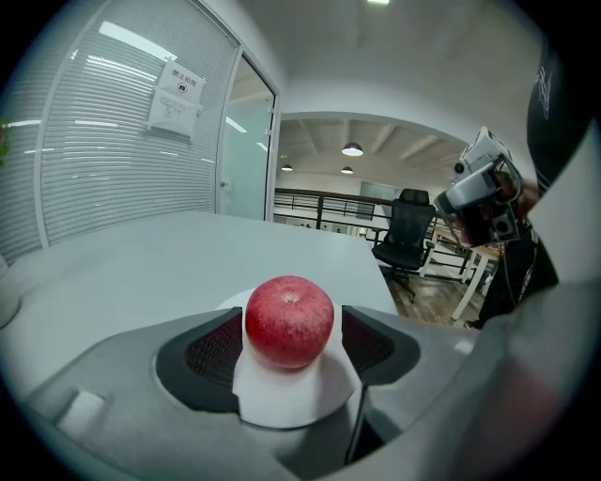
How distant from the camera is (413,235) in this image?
4.529 ft

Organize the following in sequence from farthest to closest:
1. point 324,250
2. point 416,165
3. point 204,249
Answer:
point 416,165 > point 324,250 > point 204,249

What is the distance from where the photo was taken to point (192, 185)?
808 millimetres

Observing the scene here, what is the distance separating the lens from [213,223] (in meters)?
0.537

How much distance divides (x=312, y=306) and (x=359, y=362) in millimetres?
43

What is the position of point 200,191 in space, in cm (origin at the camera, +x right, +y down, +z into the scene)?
(-71.5, -34.6, 88.0)

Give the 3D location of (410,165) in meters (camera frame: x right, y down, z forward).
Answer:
(4.062, -2.659, 4.030)

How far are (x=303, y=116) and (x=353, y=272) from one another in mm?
2376

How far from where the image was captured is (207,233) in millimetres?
399

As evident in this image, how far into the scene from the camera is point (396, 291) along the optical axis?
1356 millimetres

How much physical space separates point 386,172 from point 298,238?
219.91 inches

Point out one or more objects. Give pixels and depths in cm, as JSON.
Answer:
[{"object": "apple", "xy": [288, 319], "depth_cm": 7.2}]

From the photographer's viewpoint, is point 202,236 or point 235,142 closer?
point 202,236

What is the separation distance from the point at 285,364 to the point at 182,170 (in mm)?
1095

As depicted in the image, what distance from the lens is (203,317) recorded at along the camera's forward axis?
6.1cm

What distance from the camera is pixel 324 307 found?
8.2 cm

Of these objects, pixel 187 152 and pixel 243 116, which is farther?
pixel 243 116

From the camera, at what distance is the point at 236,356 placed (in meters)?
0.069
